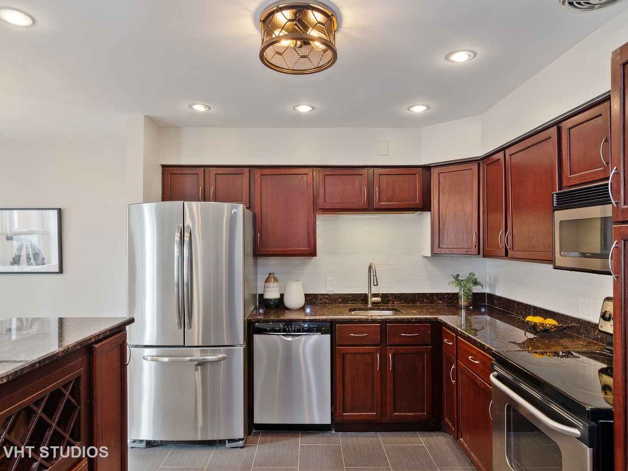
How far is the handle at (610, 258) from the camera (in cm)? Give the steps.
Endpoints: (614, 240), (614, 280)
Actual size ≈ 13.0 cm
Size in pixels = 280 - 240 = 40 px
Focal length ≈ 380 px
Distance = focal length · actual size / size in pixels = 380 · 13.0 / 40 = 123.5 cm
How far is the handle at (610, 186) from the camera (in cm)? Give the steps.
Endpoints: (614, 166), (613, 206)
Actual size ≈ 13.0 cm
Size in pixels = √((614 - 613)² + (206 - 166)²) = 40 px
Distance = focal length · actual size / size in pixels = 380 · 13.0 / 40 = 123.5 cm
